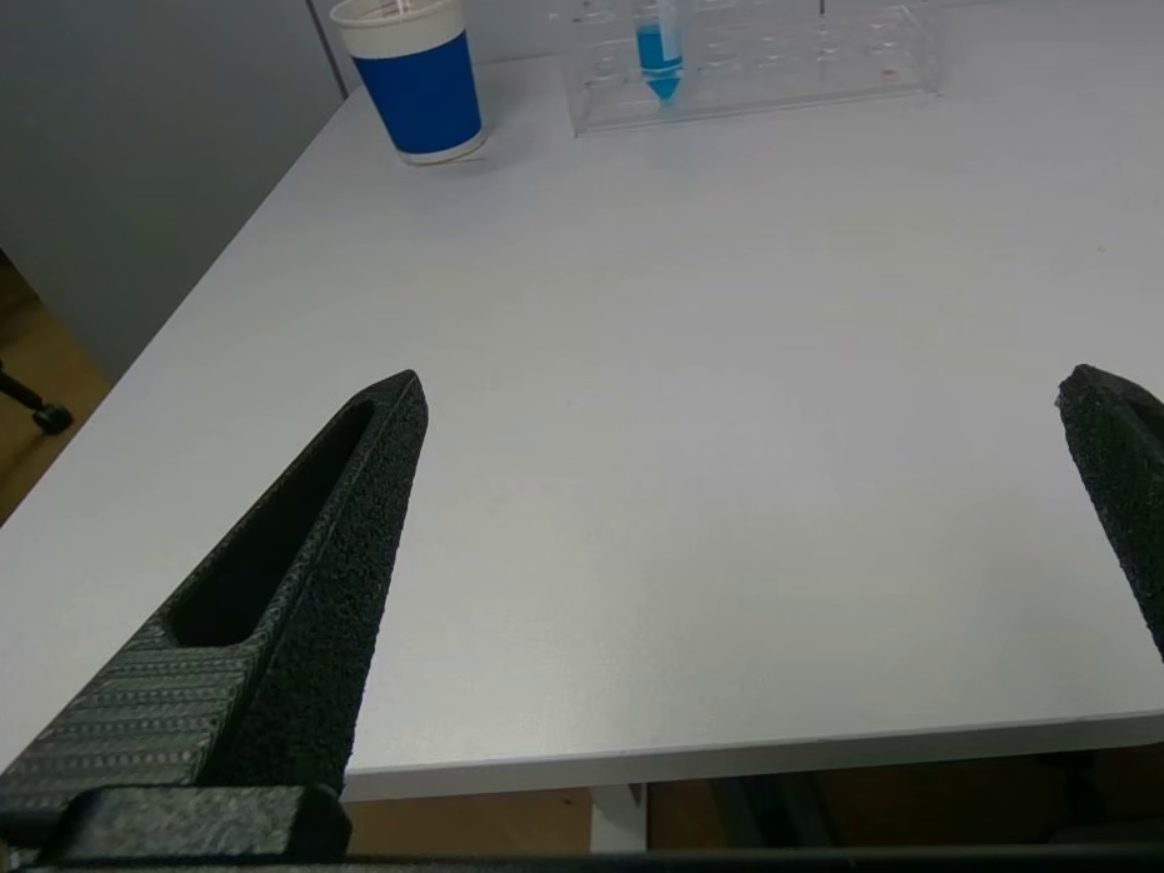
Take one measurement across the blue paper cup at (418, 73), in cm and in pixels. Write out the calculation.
True span ≈ 6.3 cm
Edge pixels: (367, 87), (470, 60)
Span in the image = √((470 − 367)² + (87 − 60)²) = 106 px
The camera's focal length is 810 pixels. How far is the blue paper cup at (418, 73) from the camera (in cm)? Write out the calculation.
Depth = focal length × true span / span in the image = 810 × 6.3 / 106 = 48.1 cm
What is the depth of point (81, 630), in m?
0.270
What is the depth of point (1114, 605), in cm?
23.0
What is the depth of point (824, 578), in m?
0.250
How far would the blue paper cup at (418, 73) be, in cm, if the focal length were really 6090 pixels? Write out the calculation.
Depth = focal length × true span / span in the image = 6090 × 6.3 / 106 = 362.0 cm
